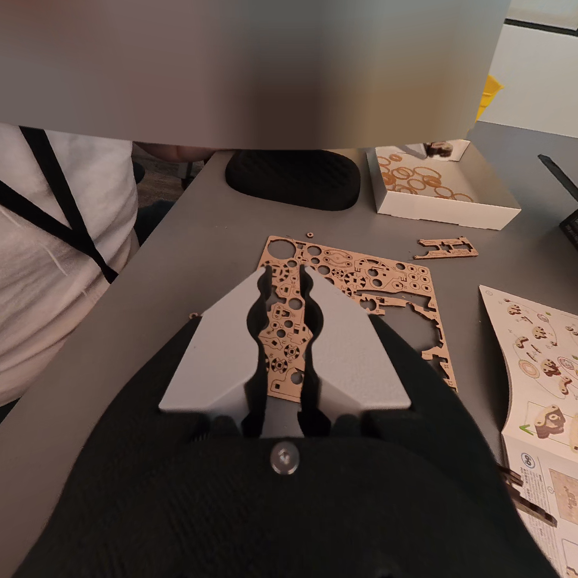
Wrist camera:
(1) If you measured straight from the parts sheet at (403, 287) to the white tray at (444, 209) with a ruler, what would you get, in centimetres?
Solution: About 14.0 centimetres
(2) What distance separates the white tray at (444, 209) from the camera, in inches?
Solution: About 12.1 inches
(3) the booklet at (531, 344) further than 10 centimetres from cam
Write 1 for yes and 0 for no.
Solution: 1
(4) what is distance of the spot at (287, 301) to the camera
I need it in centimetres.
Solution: About 22.4 centimetres
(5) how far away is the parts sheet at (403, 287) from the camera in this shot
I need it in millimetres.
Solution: About 248 millimetres
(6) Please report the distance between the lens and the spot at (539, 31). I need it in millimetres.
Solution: About 1827 millimetres
